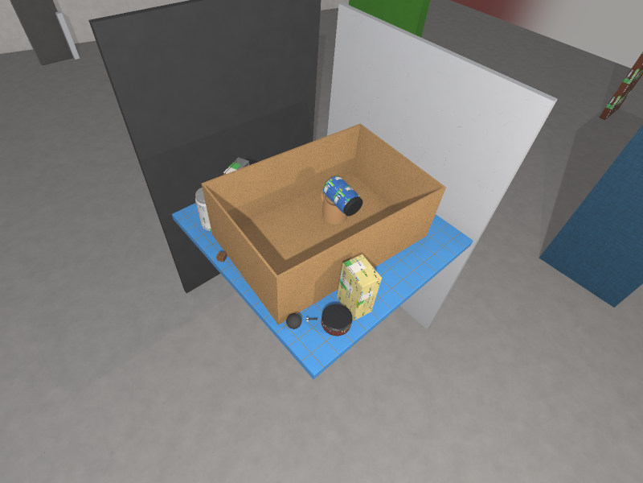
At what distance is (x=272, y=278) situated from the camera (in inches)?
37.07

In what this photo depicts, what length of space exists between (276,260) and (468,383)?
1.024m

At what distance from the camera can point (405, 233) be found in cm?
121.2

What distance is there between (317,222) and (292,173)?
0.611 feet

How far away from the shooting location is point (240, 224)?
1.313 m

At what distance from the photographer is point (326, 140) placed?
4.303 feet

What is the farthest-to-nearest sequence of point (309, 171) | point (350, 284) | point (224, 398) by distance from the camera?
1. point (224, 398)
2. point (309, 171)
3. point (350, 284)

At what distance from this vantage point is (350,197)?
3.959 feet

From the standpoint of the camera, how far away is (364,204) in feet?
4.653

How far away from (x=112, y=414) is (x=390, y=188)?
4.384 feet

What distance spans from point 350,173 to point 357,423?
3.183 feet

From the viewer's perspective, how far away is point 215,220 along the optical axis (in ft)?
3.829

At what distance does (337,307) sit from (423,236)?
1.407ft

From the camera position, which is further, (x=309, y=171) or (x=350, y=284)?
(x=309, y=171)

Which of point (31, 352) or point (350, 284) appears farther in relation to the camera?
point (31, 352)

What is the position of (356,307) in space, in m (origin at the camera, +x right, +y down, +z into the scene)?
(0.094, 0.179, 1.050)

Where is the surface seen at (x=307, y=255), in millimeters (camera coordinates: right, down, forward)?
(-45, 45, 1243)

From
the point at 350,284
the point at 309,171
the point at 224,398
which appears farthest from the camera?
the point at 224,398

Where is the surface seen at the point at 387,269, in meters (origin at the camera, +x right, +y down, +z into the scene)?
(0.210, 0.088, 1.232)

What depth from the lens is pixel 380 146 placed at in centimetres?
132.8

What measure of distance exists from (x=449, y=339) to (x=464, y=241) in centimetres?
63.4

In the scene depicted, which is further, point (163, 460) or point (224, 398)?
point (224, 398)

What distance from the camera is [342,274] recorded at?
1.051m
